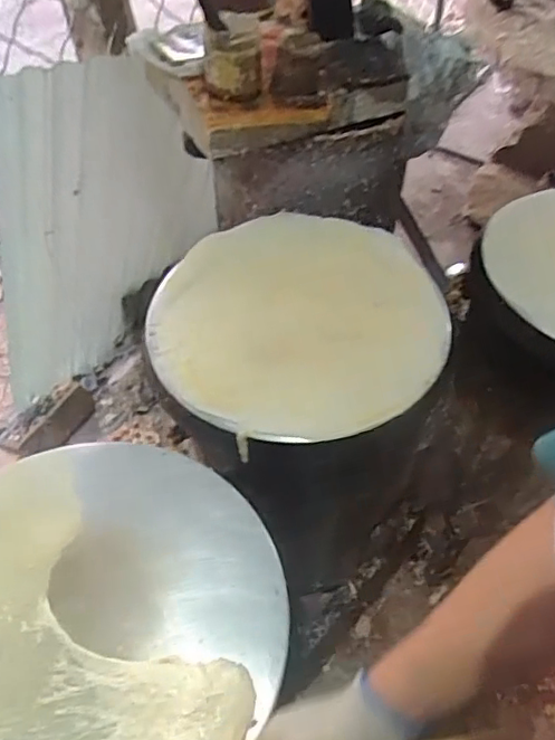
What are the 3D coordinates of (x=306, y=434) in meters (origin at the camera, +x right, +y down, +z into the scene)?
(0.035, 0.074, 0.714)

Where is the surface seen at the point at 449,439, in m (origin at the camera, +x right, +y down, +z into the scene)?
(0.321, 0.130, 1.148)

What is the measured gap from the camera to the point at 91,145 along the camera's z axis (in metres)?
1.155

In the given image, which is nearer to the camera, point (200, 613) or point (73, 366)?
point (200, 613)

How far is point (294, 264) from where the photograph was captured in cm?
88.7

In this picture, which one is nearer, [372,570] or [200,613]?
[200,613]

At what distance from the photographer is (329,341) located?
81.4cm

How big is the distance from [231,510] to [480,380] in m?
0.515

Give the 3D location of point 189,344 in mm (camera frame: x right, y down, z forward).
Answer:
(-111, -32, 805)

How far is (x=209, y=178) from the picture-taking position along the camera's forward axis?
4.542 feet

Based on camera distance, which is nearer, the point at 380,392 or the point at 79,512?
the point at 79,512

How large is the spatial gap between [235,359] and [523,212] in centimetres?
50.7

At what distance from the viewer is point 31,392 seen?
1662mm

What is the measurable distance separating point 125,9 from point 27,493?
1.454 metres

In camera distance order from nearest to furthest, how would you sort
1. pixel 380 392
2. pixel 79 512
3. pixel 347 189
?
pixel 79 512 < pixel 380 392 < pixel 347 189

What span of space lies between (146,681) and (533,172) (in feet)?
6.519

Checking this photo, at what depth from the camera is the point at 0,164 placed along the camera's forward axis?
3.721 feet

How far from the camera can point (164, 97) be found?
110.2 cm

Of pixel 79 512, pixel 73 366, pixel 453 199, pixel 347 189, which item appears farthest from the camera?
pixel 453 199

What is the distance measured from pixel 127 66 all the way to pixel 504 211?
0.639 meters

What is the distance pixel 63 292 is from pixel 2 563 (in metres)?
0.989

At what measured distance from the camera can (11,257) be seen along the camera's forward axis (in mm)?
1337

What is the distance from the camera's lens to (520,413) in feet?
3.237
